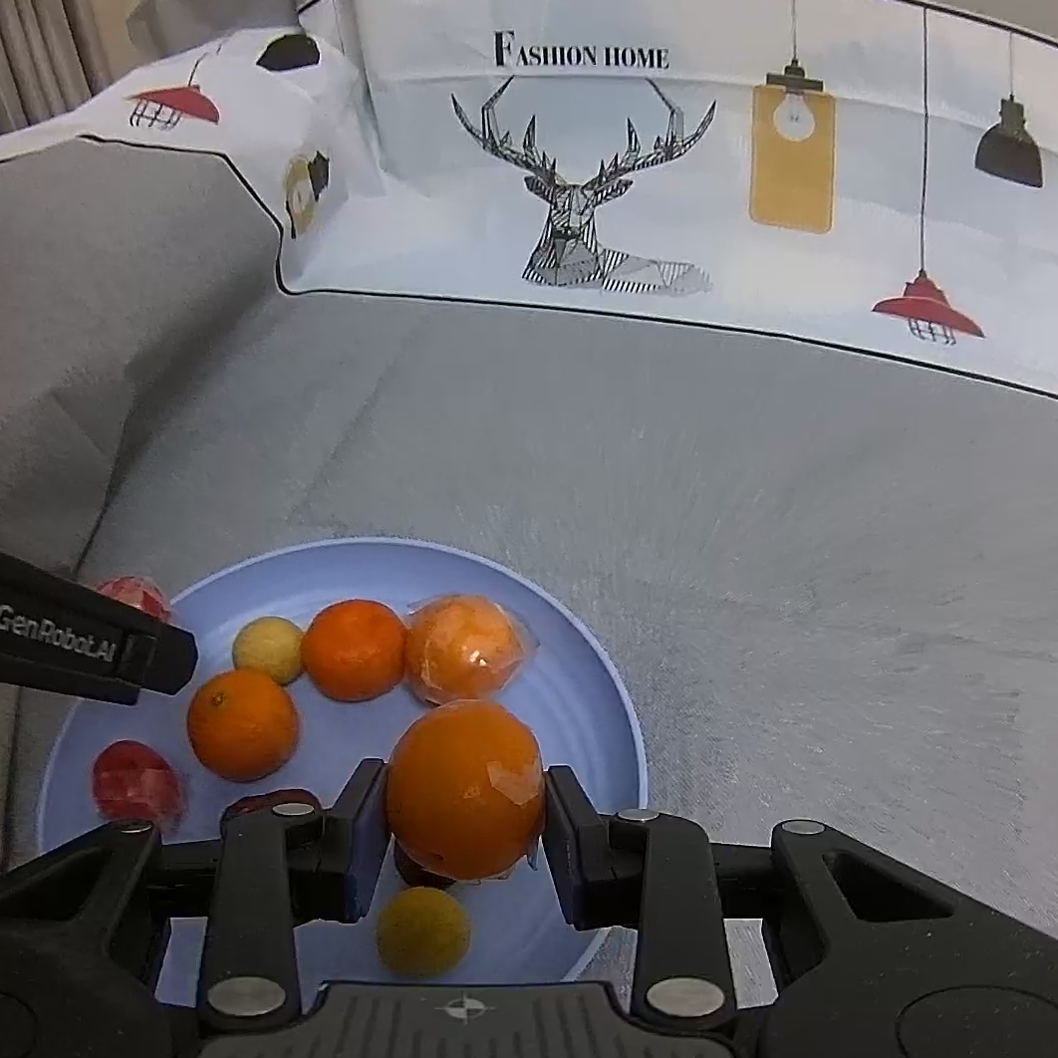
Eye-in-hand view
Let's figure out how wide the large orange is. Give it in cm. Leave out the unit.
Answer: 2.8
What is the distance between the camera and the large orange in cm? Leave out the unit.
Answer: 12.6
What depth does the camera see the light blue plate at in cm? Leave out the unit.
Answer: 23.9
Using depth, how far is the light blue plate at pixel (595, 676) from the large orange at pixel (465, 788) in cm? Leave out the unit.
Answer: 12.0
